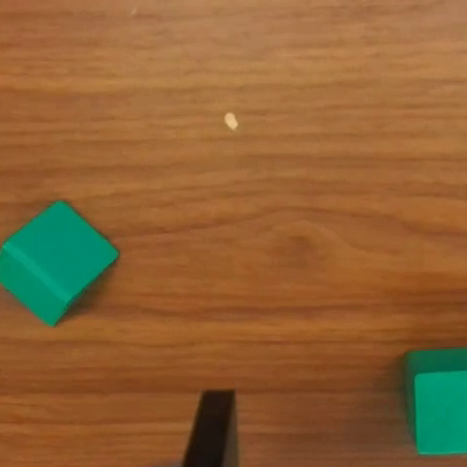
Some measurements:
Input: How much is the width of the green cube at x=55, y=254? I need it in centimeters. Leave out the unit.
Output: 3.6
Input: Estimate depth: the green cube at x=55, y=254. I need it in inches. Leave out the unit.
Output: 9.8
